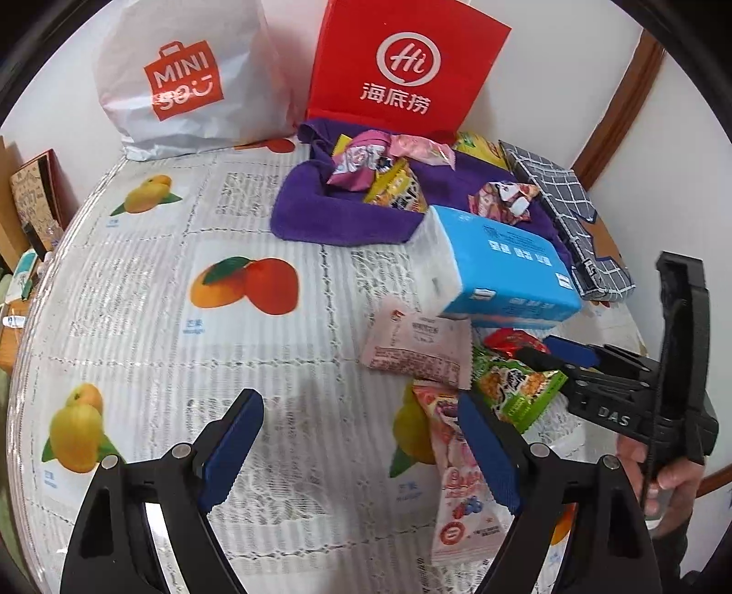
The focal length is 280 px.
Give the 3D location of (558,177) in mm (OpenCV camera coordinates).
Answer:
(415, -294, 428)

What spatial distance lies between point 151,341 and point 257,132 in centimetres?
29.2

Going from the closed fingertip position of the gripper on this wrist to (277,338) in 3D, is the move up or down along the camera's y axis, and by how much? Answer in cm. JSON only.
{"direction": "up", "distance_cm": 2.1}

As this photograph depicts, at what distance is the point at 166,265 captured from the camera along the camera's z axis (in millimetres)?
183

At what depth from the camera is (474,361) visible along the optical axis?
19.0cm

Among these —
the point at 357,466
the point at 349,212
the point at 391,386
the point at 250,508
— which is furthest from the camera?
the point at 349,212

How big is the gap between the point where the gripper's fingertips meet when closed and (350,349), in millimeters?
60

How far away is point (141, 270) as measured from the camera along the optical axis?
174 millimetres

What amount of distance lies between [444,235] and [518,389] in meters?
0.117

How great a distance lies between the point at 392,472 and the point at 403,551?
0.055 m

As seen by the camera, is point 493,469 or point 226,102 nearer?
point 493,469

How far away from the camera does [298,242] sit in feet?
0.743

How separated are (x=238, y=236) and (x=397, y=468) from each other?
8.35 inches

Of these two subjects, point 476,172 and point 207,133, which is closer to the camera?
point 207,133

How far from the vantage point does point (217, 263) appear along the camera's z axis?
196 mm

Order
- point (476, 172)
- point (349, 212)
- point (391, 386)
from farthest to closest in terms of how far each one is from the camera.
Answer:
point (476, 172) > point (349, 212) > point (391, 386)

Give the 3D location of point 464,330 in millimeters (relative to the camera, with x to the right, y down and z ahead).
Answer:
(75, 9, 196)

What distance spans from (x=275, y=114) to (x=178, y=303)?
27.9cm

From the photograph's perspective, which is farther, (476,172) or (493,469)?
(476,172)

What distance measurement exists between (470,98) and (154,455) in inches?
20.12

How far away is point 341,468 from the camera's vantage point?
0.472ft

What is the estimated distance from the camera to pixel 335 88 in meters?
0.275

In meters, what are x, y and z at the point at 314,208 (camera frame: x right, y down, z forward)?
(-0.037, -0.087, 0.210)

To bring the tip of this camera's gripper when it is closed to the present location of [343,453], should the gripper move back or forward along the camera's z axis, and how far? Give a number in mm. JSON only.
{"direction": "forward", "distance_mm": 19}

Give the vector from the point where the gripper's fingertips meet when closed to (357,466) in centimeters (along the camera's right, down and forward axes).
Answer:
(-0.2, 5.1, 1.6)

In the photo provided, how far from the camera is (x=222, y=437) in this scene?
0.250ft

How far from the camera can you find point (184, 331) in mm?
163
